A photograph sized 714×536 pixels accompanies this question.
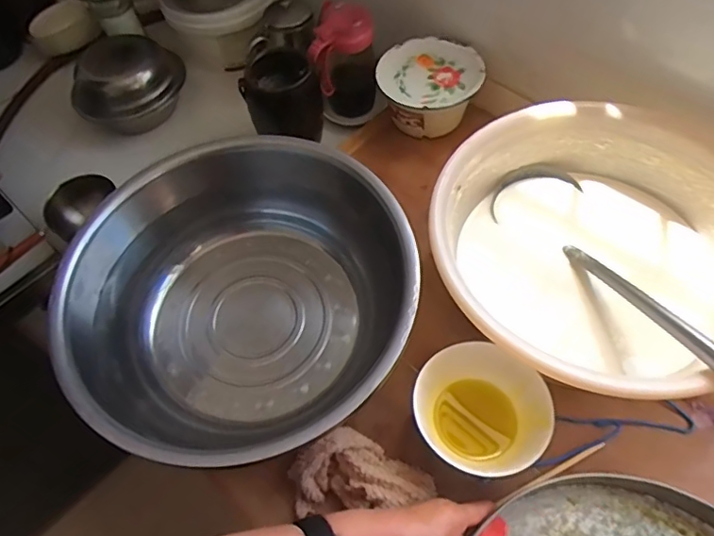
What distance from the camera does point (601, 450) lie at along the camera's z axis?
0.55m

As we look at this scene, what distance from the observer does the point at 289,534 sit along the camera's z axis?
41.6 centimetres

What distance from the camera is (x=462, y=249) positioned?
2.109 feet

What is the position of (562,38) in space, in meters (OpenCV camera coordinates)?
(0.303, -0.340, 0.795)

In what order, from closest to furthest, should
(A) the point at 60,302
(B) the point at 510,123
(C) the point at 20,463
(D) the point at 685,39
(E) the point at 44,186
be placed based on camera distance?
(A) the point at 60,302, (B) the point at 510,123, (D) the point at 685,39, (E) the point at 44,186, (C) the point at 20,463

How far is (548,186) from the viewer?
26.98 inches

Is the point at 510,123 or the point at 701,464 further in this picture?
the point at 510,123

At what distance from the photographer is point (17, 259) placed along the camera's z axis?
0.73m

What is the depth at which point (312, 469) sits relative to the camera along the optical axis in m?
0.53

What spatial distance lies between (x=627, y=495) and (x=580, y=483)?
0.143ft

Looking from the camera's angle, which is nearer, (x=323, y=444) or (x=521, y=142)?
(x=323, y=444)

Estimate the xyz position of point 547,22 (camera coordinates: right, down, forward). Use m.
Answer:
(0.280, -0.362, 0.791)

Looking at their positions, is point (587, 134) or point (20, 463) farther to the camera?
point (20, 463)

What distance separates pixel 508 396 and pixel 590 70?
52.8 cm

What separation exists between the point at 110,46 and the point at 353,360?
69.8 centimetres

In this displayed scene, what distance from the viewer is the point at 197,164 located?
633 mm

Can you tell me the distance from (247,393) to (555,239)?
1.334 feet

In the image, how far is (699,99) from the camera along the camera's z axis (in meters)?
0.73

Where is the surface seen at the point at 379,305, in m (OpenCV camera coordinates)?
(0.024, 0.041, 0.584)

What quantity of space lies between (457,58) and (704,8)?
308mm

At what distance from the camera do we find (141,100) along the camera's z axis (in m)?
0.85

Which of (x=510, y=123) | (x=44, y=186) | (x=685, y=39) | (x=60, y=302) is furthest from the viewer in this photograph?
(x=44, y=186)

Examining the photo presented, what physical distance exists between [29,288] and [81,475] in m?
0.43
